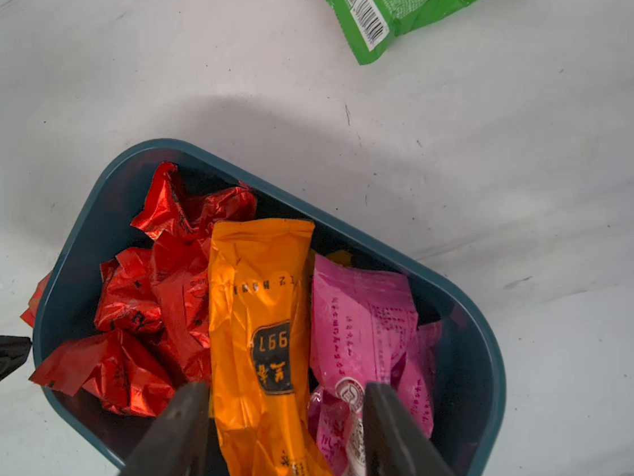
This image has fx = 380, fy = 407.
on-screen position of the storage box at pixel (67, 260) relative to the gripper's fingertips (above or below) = above
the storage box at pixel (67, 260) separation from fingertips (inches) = 7.2
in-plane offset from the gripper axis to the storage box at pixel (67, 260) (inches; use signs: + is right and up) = -5.2, -1.9
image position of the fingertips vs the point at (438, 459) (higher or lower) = higher
